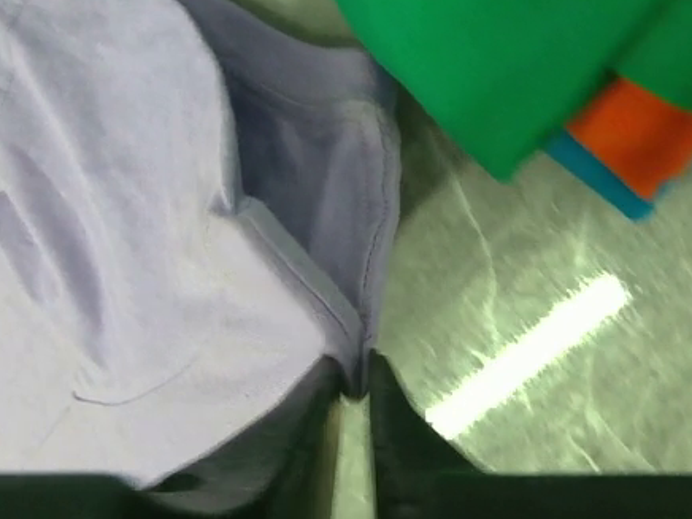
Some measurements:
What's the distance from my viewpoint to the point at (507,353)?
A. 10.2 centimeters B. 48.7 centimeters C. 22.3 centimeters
C

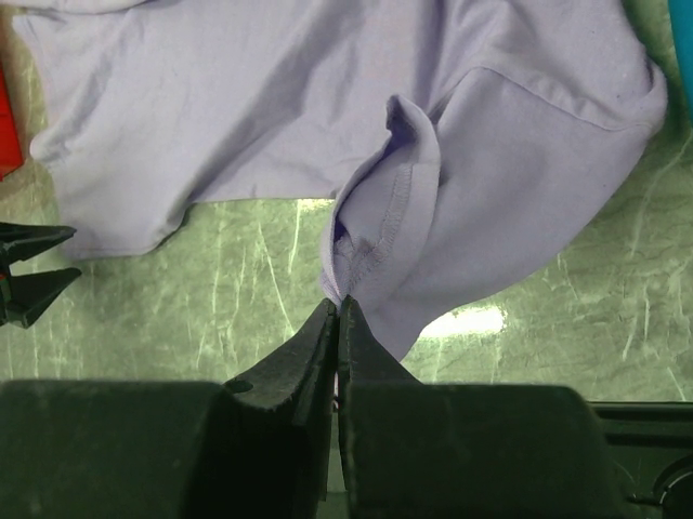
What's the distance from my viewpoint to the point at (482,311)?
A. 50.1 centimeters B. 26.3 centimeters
B

